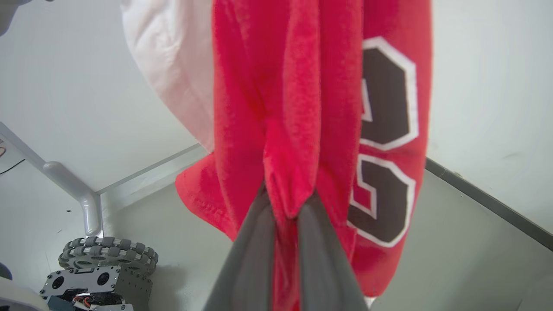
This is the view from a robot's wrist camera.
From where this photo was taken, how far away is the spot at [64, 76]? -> 463 millimetres
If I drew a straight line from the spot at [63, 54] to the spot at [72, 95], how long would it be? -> 91 millimetres
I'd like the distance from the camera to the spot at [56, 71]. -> 452 millimetres
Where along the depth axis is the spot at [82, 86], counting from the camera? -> 489 millimetres
